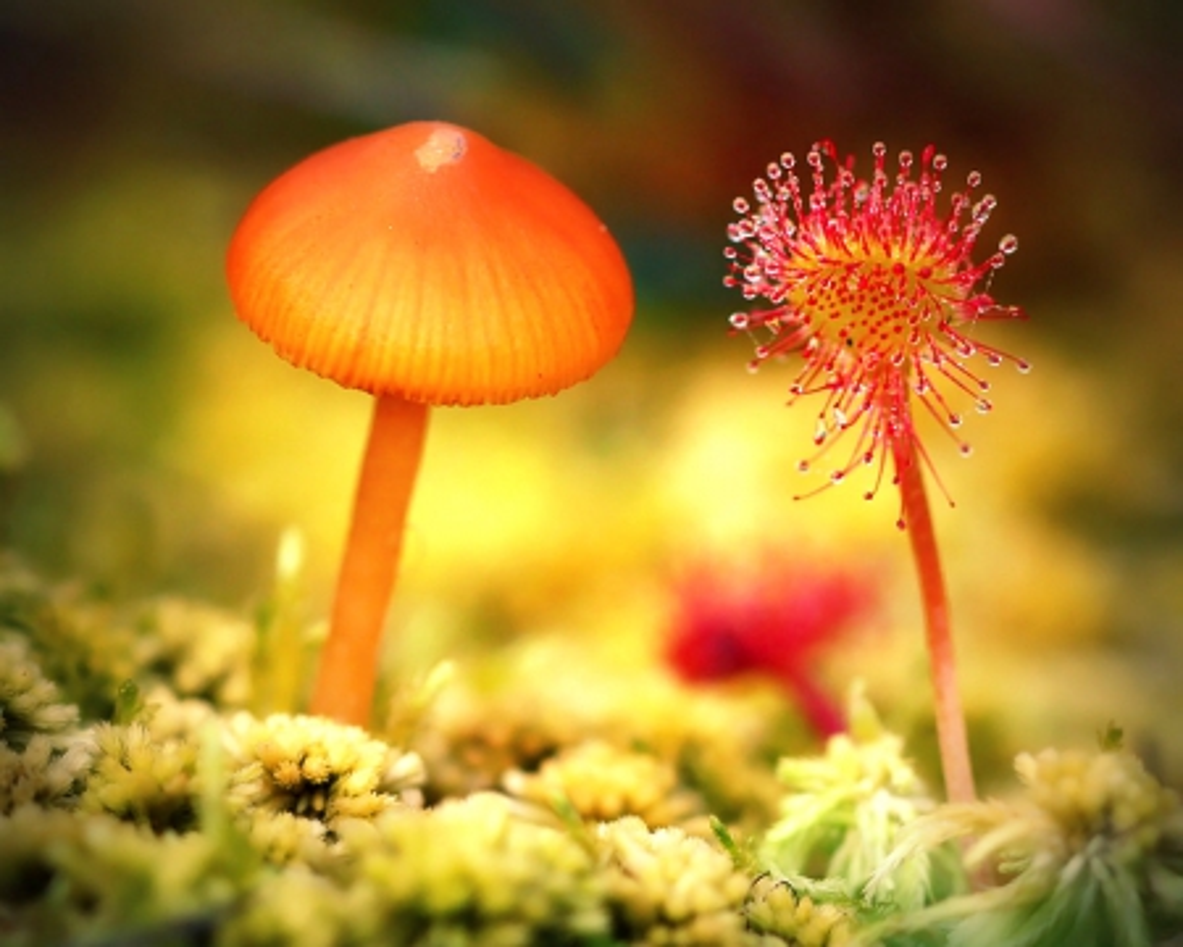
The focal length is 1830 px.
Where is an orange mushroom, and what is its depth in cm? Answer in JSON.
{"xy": [421, 322], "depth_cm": 10.1}
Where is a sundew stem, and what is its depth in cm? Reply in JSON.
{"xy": [937, 627], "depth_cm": 10.7}
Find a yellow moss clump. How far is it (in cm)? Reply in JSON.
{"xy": [316, 769], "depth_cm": 10.3}
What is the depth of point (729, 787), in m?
0.130
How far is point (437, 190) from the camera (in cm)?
10.4
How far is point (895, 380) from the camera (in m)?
0.105
